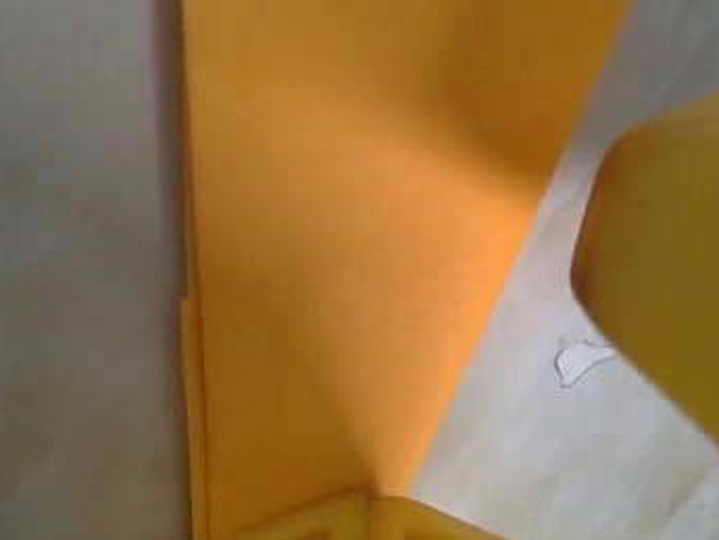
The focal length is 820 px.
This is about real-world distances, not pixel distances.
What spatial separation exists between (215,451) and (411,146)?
0.034m

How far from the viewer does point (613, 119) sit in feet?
0.338

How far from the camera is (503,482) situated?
4.54 inches

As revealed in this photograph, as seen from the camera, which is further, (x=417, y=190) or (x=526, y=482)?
(x=526, y=482)

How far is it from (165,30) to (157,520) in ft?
0.143

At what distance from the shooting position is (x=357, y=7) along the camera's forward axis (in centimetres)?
6.9

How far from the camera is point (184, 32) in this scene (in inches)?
2.38

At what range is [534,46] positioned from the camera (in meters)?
0.087

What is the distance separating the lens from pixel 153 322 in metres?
0.068

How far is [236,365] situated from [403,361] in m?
0.022

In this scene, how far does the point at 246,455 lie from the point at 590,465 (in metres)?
0.074

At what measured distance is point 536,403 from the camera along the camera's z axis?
114 millimetres

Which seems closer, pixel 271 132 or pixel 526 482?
pixel 271 132

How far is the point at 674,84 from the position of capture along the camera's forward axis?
0.110 metres

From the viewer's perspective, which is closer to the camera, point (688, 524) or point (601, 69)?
point (601, 69)

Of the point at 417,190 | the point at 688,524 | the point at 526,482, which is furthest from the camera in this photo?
the point at 688,524

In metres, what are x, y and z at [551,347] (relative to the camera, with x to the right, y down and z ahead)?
(0.026, 0.010, 0.112)

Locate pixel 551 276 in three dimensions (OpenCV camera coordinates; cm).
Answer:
(2.5, 0.1, 10.6)

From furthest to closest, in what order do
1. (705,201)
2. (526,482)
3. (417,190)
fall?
1. (526,482)
2. (417,190)
3. (705,201)

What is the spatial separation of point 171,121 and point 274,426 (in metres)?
0.031

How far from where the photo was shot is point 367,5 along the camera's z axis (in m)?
0.070

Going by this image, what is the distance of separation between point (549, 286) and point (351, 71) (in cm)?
4.8

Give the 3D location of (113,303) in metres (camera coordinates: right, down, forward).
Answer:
(-0.019, 0.003, 0.065)
